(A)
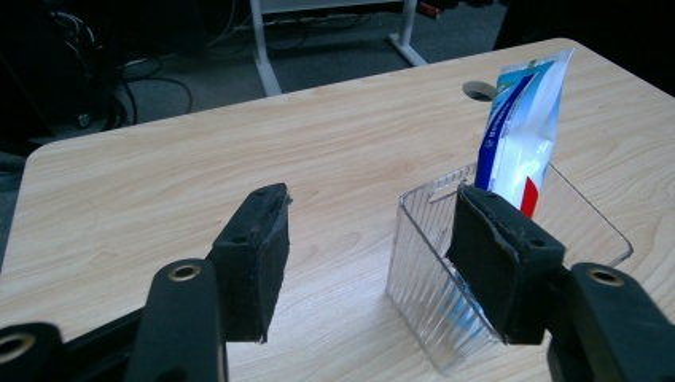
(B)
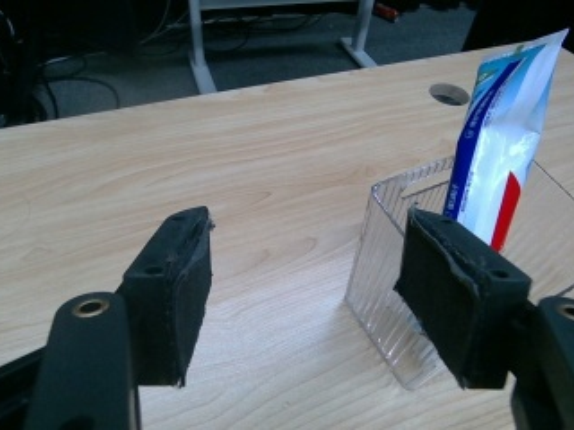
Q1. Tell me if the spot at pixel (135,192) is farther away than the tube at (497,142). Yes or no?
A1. yes

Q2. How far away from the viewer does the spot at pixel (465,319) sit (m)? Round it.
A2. about 0.07 m

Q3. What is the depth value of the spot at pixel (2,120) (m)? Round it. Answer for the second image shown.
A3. about 1.26 m

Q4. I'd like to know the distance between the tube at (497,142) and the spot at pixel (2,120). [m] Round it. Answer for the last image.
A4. about 1.52 m

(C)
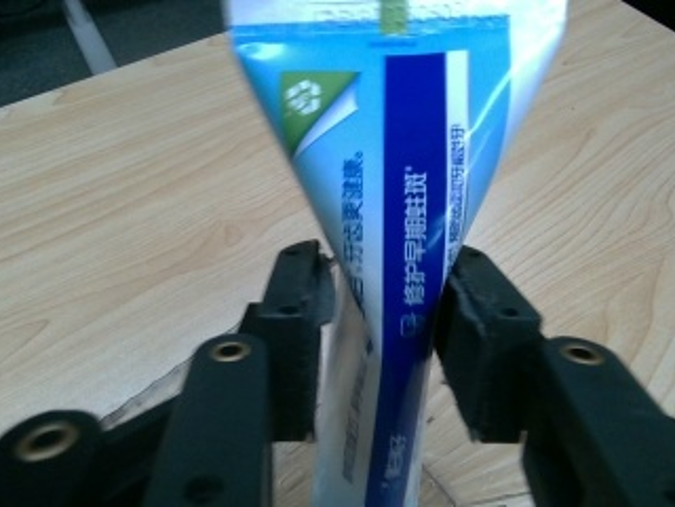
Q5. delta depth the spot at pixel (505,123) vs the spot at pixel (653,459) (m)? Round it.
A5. about 0.03 m

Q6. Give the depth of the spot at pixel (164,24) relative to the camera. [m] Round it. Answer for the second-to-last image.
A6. about 1.70 m

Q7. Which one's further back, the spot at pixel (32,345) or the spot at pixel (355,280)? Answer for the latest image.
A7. the spot at pixel (32,345)

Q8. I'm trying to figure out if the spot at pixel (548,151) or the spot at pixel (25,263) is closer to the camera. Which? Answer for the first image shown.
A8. the spot at pixel (548,151)

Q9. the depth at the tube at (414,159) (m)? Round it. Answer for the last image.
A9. about 0.08 m

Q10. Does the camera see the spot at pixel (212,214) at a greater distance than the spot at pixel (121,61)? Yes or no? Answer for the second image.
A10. no

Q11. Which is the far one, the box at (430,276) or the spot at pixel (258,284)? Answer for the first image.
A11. the box at (430,276)

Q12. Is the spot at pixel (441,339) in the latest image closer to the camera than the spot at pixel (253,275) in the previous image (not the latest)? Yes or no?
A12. yes

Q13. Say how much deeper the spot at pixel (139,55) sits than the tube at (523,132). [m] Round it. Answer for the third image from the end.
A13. about 1.45 m

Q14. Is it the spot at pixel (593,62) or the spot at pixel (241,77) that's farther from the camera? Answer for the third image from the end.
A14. the spot at pixel (241,77)

